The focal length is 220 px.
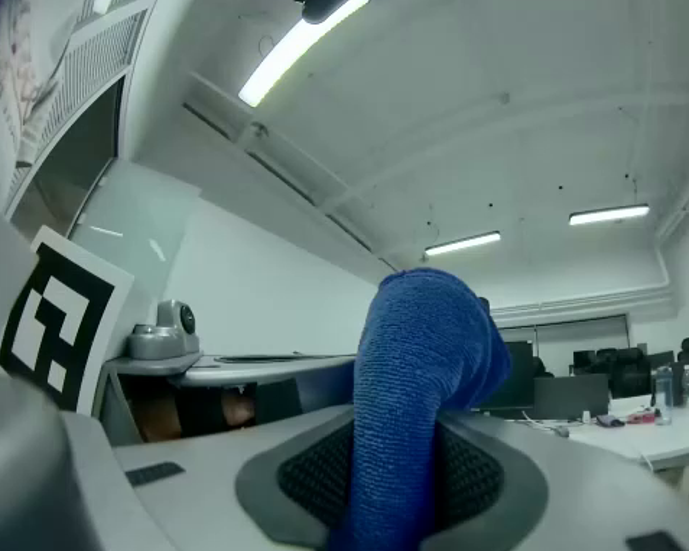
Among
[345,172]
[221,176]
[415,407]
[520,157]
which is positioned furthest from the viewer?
[345,172]

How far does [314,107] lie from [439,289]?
9.791 feet

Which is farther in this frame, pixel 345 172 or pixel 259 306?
pixel 345 172

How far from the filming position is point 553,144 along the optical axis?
1.63 metres

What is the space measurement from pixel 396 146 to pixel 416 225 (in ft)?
5.07

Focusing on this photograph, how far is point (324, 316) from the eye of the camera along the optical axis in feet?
10.46

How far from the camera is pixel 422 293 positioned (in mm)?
98

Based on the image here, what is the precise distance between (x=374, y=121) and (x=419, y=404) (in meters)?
2.90

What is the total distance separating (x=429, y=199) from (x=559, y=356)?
3.45m

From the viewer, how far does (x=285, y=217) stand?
3153mm

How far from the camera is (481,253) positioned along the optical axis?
3724 mm

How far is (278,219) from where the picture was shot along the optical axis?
3061 mm

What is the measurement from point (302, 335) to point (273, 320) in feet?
1.47

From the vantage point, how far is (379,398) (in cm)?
7.9

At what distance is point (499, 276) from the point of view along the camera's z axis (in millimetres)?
3534

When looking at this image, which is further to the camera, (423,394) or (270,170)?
(270,170)

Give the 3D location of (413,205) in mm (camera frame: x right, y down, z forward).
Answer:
(1068, -1140, 3303)

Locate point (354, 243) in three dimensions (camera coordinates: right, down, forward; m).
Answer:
(0.179, -0.605, 4.068)

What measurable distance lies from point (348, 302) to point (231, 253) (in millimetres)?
1911

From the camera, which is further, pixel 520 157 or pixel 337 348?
pixel 337 348

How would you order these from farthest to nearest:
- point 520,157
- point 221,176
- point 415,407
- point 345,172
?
point 345,172 > point 221,176 > point 520,157 > point 415,407

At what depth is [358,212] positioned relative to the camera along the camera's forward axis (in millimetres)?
3773

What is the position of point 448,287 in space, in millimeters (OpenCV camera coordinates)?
(50, 5, 97)
